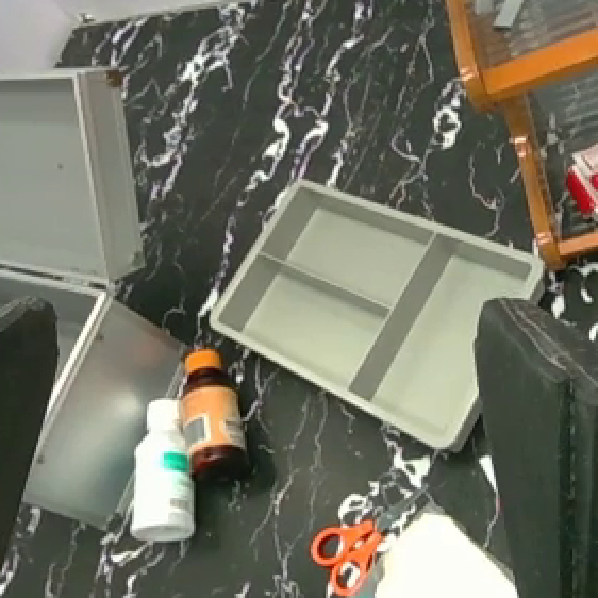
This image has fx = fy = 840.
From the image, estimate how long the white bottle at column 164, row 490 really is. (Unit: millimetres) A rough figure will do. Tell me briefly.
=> Maybe 103 millimetres.
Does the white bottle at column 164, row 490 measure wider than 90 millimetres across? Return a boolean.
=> False
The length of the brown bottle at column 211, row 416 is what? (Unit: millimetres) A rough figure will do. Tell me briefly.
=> Somewhere around 101 millimetres.
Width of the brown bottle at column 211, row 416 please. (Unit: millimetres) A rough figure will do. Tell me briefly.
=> Just about 41 millimetres.
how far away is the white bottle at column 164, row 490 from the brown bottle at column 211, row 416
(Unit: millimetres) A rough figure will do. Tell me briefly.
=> Close to 62 millimetres.
